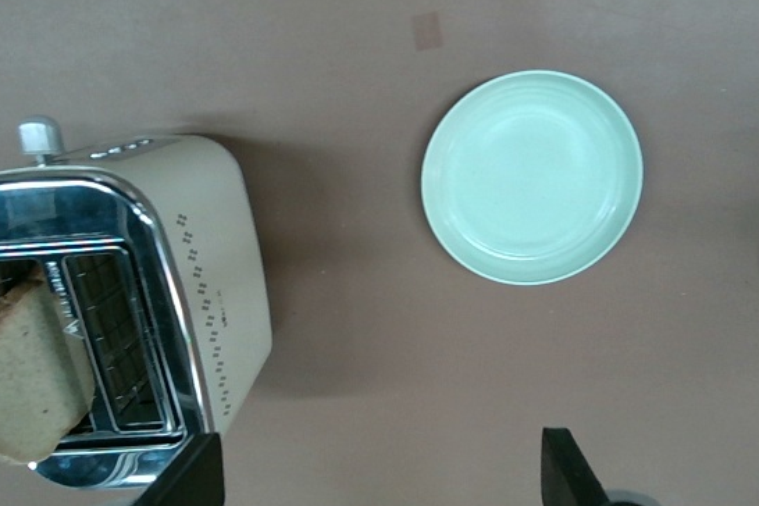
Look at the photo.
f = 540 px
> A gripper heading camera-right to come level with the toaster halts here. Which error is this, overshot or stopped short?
overshot
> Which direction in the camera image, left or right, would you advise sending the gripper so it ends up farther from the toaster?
right
